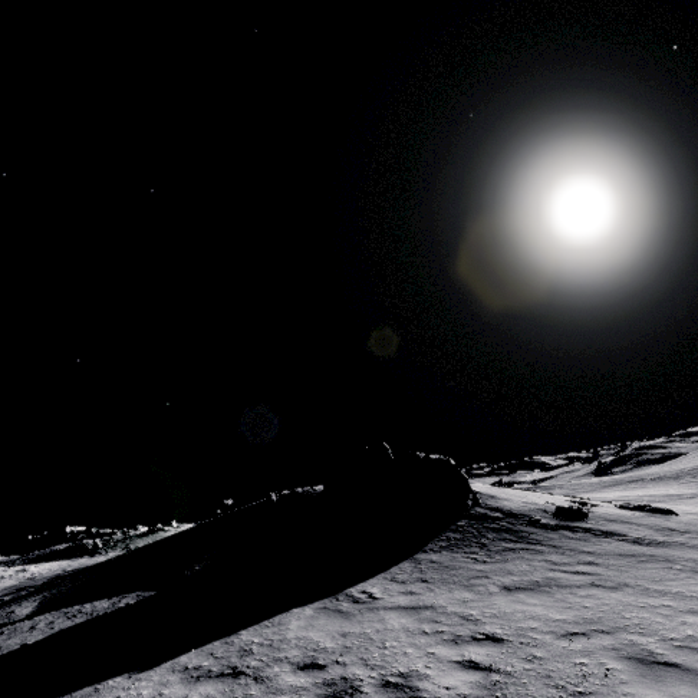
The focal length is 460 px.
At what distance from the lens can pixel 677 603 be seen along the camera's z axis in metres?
8.18

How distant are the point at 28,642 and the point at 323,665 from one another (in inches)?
339

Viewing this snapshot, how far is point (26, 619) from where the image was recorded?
1284 centimetres

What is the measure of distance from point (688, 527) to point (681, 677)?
12809 millimetres

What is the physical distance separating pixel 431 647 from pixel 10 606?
16687mm

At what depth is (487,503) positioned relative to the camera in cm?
2001

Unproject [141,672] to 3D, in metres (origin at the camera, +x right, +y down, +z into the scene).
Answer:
(-3.57, 5.60, 7.36)

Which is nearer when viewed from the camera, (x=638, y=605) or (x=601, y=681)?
(x=601, y=681)

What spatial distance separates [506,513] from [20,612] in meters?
17.5

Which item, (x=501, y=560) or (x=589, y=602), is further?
(x=501, y=560)

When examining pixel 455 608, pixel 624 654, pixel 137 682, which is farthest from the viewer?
pixel 455 608

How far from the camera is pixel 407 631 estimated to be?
311 inches

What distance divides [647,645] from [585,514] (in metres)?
12.1

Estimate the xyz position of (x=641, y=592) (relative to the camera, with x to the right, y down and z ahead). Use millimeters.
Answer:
(5733, 4859, 8983)

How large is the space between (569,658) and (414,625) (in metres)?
2.74

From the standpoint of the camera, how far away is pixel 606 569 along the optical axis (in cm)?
1097

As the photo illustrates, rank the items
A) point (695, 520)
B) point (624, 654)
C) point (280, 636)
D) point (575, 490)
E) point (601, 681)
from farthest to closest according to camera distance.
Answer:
point (575, 490) > point (695, 520) > point (280, 636) > point (624, 654) > point (601, 681)

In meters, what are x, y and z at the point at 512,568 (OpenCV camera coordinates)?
(4.18, 5.73, 11.66)

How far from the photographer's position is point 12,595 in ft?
64.5

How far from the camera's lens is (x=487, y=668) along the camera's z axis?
20.4 ft

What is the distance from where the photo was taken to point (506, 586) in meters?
10.1

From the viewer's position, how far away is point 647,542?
45.2 feet

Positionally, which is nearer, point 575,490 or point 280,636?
point 280,636
